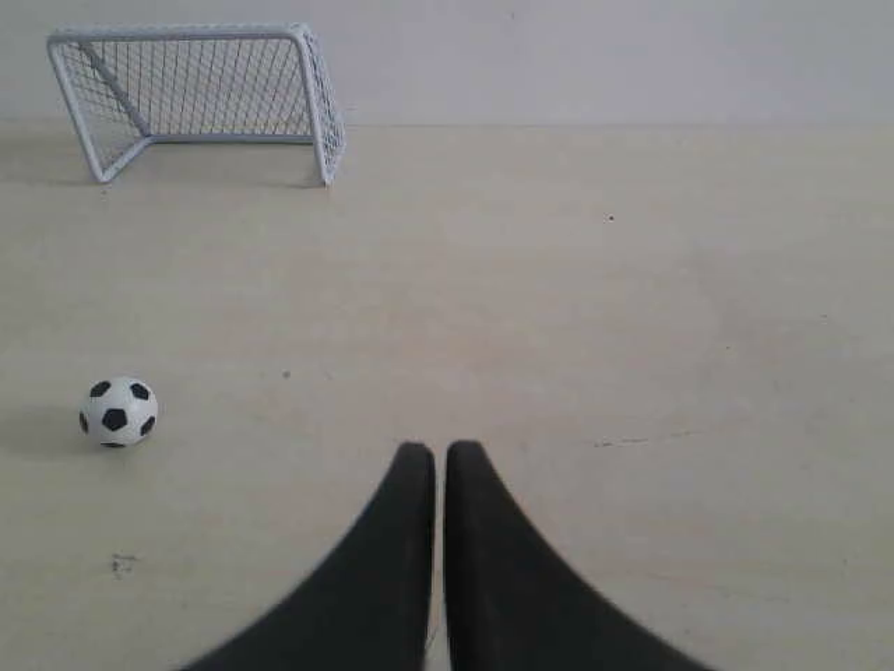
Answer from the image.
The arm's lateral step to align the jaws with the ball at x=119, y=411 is 15.3 cm left.
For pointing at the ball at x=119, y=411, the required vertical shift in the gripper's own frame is down.
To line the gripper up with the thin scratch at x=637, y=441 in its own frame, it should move 9.8 cm right and 11.0 cm down.
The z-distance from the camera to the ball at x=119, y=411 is 33.1 cm.
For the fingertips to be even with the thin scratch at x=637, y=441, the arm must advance 19.5 cm.
